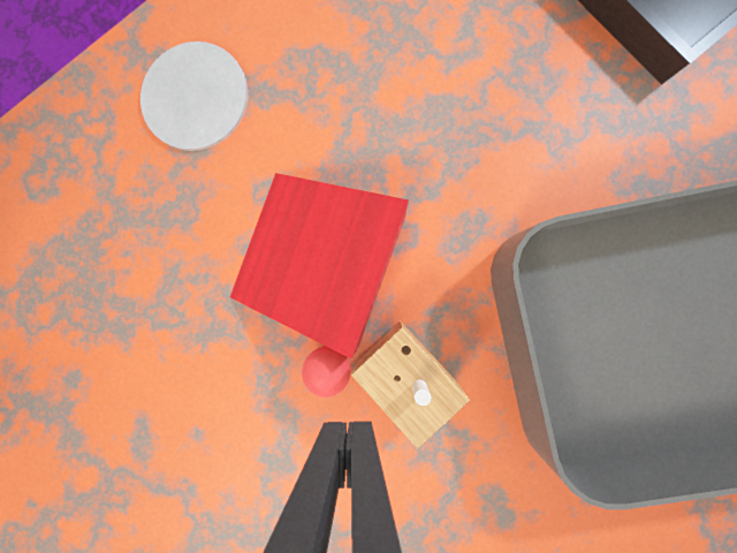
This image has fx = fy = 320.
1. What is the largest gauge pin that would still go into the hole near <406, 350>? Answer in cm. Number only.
0.7
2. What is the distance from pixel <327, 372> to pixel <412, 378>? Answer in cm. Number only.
6.4
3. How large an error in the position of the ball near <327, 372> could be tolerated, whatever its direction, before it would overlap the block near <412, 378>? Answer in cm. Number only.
0.5
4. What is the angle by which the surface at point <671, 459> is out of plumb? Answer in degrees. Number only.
0
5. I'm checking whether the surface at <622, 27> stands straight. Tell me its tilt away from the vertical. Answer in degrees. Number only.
0
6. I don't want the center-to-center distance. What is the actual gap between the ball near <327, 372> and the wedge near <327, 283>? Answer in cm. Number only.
0.4
